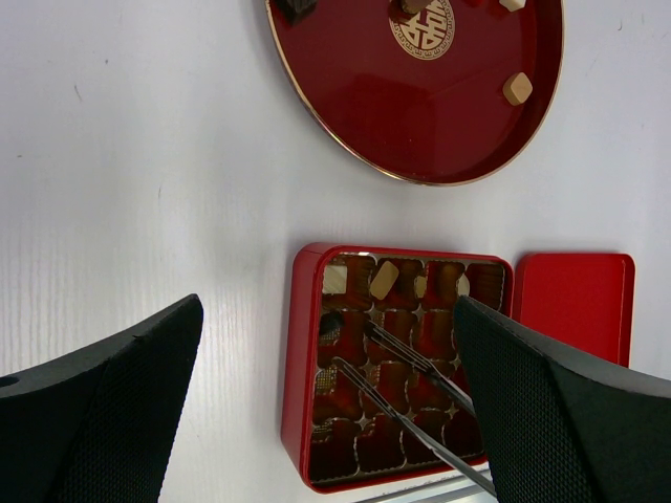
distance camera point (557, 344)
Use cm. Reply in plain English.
Point (557, 344) sits about 9.9 cm away.

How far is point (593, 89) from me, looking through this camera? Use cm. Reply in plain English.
45.9 cm, roughly.

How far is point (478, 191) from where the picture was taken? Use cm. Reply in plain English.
The depth is 40.5 cm.

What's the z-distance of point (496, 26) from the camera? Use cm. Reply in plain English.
Estimated at 39.6 cm.

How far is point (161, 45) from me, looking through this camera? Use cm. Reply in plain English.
It's about 28.8 cm away.

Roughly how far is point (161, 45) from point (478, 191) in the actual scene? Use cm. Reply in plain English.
Looks like 30.1 cm.

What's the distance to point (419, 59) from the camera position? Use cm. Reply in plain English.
36.6 cm from the camera.

